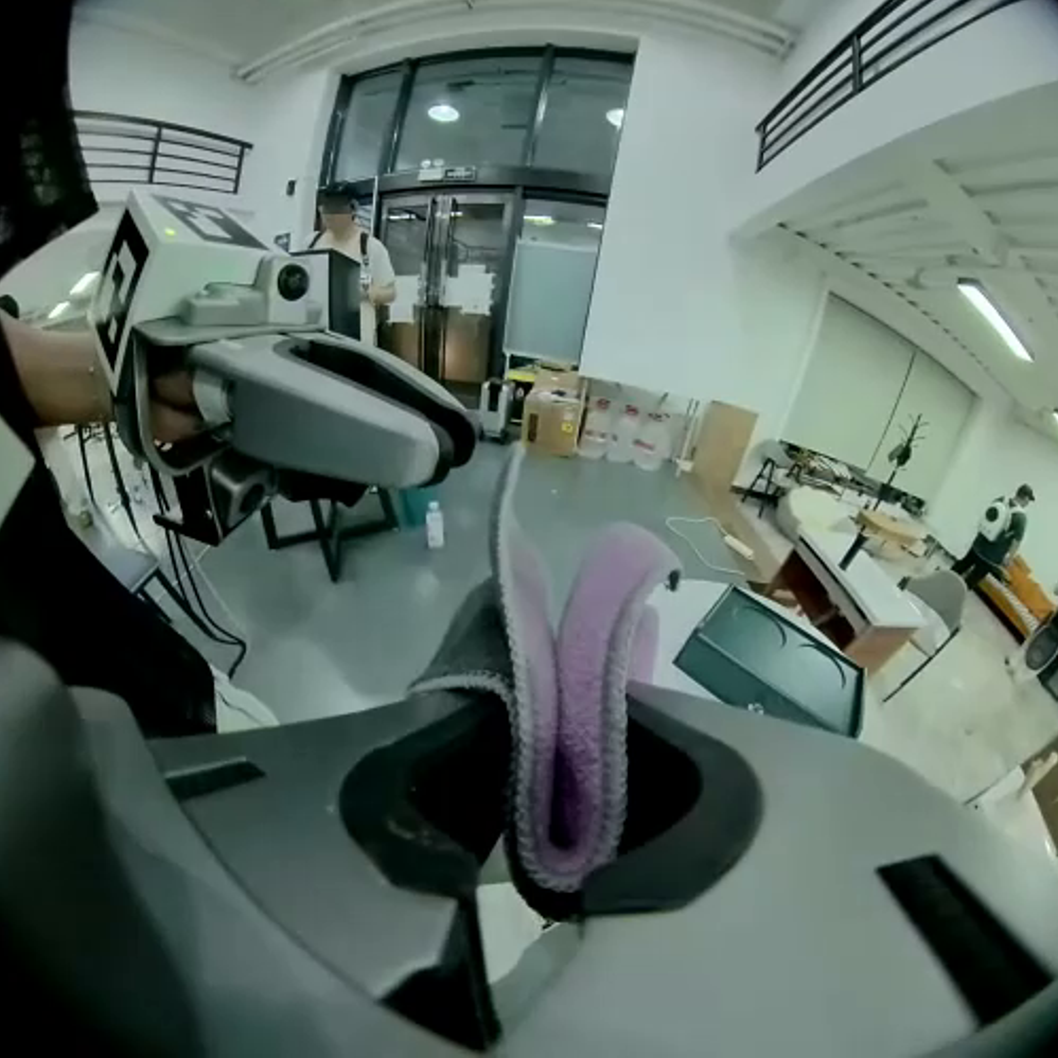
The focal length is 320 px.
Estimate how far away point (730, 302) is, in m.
2.573
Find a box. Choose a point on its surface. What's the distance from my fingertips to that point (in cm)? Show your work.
Where the fingertips would meet: pixel (537, 669), depth: about 10.7 cm
Box: pixel (548, 414), depth: about 266.9 cm
Ahead = object depth - fingertip depth = 266.9 - 10.7 = 256.2 cm
Right of the fingertips: about -7.0 cm
Down from the fingertips: about -94.4 cm
Total distance = sqrt(ahead^2 + right^2 + down^2) = sqrt(256.2^2 + (-7.0)^2 + (-94.4)^2) = 273.1 cm
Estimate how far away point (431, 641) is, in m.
1.097
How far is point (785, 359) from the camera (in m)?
2.775
